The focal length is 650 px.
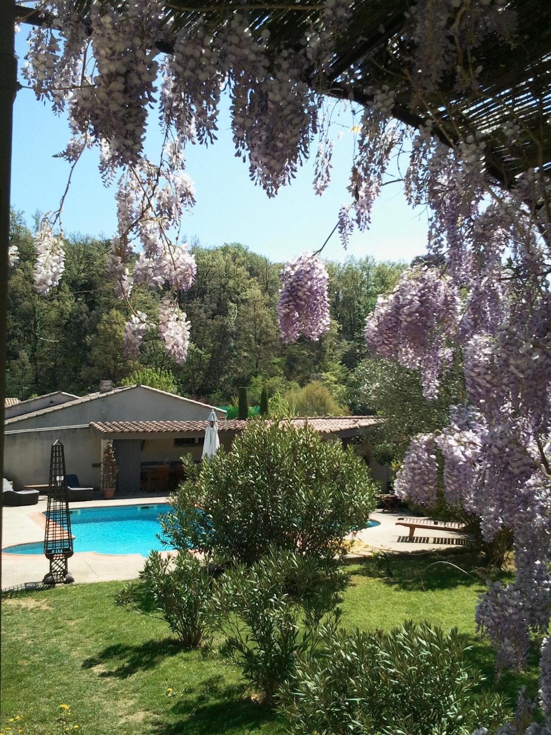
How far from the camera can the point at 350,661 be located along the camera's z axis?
2.91m

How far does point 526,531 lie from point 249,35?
1.73 metres

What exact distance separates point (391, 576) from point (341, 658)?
707 cm

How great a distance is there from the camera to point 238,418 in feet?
72.0

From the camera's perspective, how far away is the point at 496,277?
2492 mm

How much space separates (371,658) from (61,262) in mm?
2307

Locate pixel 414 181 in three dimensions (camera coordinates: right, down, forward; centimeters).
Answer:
(53, -71, 248)

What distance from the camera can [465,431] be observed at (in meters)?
3.09

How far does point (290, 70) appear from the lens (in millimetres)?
1861

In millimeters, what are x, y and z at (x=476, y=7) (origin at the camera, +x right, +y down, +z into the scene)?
(546, -978, 1768)

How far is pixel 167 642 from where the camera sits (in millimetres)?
6691

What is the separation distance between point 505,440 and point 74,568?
9.29 m

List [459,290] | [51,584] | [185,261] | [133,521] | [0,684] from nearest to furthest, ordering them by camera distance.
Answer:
[0,684], [185,261], [459,290], [51,584], [133,521]

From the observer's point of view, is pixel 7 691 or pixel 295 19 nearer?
pixel 295 19

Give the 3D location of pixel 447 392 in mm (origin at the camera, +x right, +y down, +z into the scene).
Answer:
(2788, 407, 10523)

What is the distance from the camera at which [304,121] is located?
1.97 m

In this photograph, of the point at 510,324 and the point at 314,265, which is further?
the point at 314,265

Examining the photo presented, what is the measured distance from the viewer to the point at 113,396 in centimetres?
2070

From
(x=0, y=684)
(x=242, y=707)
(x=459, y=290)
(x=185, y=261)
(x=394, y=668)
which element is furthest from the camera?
(x=242, y=707)

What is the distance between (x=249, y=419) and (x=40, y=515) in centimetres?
946

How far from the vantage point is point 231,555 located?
7180mm

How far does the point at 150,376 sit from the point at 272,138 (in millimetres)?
26641
